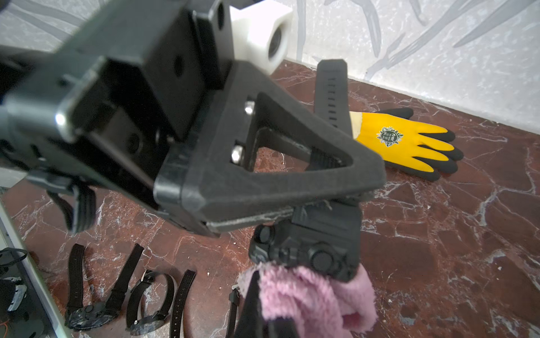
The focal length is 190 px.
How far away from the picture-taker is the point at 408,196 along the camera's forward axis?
1.071 ft

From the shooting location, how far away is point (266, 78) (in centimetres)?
8.6

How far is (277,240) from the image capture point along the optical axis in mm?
80

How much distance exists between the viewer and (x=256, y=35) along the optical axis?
0.383 feet

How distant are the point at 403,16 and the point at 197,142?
522 mm

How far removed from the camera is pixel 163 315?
26.9 centimetres

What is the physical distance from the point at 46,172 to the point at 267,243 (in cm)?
9.6

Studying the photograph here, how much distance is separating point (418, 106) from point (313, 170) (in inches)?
18.71

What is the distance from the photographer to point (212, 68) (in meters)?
0.071

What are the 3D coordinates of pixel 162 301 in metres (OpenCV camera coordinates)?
(-0.158, 0.190, 0.295)

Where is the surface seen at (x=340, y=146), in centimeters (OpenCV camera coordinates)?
(3.4, -1.0, 8.5)

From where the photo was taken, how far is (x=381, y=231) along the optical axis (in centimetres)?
30.5

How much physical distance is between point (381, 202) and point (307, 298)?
0.317 metres

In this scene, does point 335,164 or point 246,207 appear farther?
point 335,164

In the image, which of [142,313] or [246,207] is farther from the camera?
[142,313]

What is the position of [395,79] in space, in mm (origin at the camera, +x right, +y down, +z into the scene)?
(322, -207, 463)

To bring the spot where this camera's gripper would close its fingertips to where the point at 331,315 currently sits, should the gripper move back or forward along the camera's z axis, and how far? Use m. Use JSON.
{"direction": "back", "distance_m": 0.021}

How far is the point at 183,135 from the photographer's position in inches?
2.61

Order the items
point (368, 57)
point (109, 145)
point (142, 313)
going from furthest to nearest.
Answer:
point (368, 57) > point (142, 313) > point (109, 145)

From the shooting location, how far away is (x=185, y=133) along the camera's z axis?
2.65 inches

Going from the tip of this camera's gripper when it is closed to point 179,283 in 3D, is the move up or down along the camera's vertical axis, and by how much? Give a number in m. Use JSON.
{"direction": "down", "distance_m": 0.108}

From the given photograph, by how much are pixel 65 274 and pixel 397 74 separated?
784mm

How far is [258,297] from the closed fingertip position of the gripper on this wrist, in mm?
27

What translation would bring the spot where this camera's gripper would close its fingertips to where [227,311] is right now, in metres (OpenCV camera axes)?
(-0.054, 0.142, 0.183)

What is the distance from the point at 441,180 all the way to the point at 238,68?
0.414m

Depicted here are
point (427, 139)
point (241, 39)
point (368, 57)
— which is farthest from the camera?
point (368, 57)

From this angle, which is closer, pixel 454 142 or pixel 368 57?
pixel 454 142
